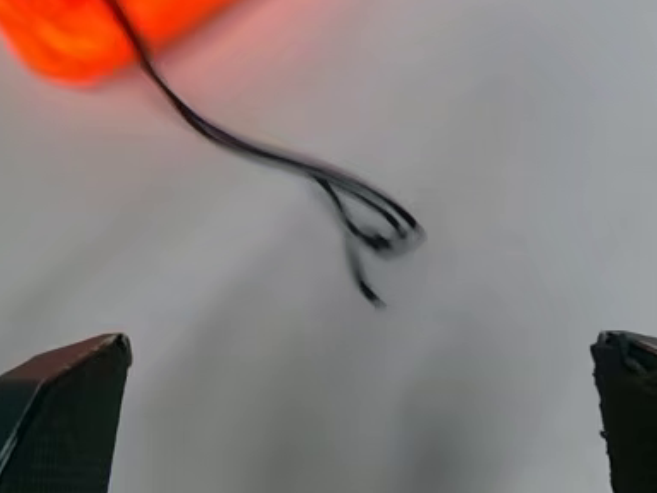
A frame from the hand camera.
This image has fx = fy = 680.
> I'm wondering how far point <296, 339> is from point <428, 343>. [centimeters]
3.9 cm
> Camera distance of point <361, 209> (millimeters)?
230 mm
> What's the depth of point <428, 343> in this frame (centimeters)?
20.0 cm
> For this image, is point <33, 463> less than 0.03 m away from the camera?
no
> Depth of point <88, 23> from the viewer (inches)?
9.6 in
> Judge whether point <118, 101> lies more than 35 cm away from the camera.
no
